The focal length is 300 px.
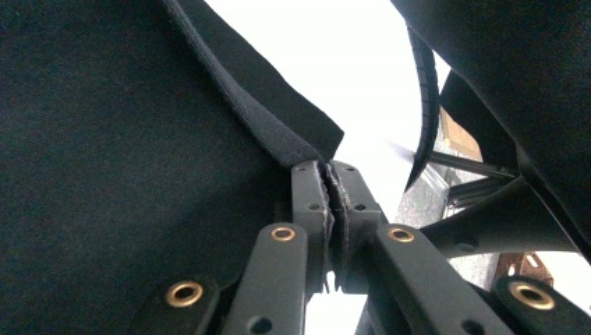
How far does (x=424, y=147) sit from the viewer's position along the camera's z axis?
9.34 inches

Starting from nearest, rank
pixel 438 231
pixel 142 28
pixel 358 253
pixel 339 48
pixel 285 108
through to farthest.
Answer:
pixel 358 253, pixel 142 28, pixel 285 108, pixel 339 48, pixel 438 231

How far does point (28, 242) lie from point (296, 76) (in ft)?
0.49

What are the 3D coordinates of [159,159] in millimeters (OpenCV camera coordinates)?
(-53, -3, 119)

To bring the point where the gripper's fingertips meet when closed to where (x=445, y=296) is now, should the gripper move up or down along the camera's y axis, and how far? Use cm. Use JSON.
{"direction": "down", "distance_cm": 1.7}

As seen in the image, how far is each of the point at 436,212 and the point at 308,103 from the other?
1.28 m

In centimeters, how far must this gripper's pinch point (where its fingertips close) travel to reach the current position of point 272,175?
4.9

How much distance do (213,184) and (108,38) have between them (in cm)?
6.9

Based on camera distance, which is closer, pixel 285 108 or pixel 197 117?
pixel 197 117

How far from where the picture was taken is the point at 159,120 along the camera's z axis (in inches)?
4.85

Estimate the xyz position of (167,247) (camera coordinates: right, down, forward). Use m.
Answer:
(-0.047, 0.030, 0.113)

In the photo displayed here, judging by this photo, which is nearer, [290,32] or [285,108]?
[285,108]

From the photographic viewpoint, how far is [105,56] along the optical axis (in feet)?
0.35

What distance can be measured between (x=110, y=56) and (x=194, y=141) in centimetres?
4.4

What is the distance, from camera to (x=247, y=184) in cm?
14.7

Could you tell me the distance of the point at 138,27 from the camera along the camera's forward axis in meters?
0.12

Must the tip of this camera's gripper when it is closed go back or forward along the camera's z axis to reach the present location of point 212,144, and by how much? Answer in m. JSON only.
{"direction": "forward", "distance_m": 0.025}

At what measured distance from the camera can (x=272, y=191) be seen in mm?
155

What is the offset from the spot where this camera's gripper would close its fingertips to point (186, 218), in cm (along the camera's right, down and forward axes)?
(-5.5, 1.4, 1.0)

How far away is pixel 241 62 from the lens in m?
0.17

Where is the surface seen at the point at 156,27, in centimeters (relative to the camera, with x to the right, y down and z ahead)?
(-6.0, -6.1, 13.1)

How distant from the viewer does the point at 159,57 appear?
0.13 metres

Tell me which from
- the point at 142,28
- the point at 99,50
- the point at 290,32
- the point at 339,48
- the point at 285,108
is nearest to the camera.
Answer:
the point at 99,50

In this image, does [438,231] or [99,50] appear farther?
[438,231]

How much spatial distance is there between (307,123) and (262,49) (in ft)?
0.17

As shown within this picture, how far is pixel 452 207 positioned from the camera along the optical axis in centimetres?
132.9

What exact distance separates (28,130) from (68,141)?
11 millimetres
